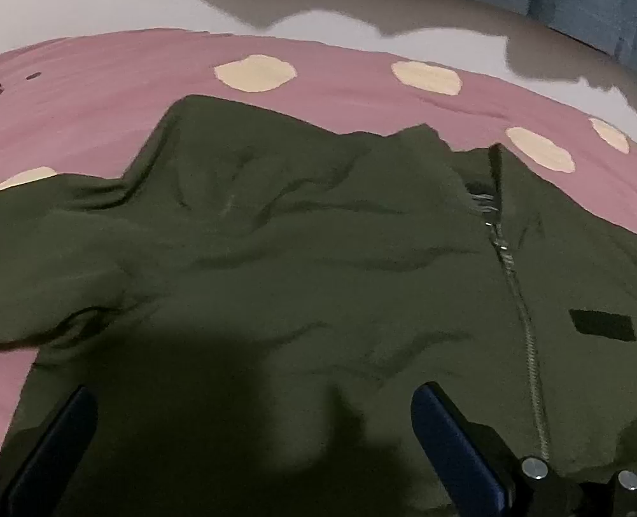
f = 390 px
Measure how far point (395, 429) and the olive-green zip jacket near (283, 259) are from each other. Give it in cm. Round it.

Close to 11 cm.

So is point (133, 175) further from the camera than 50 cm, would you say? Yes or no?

No.

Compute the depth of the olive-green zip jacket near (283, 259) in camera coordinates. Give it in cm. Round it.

22 cm from the camera.

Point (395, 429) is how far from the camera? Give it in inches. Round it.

About 6 in from the camera.

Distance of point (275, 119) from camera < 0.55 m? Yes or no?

Yes.

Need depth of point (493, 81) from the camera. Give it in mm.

Roughly 553 mm from the viewpoint.

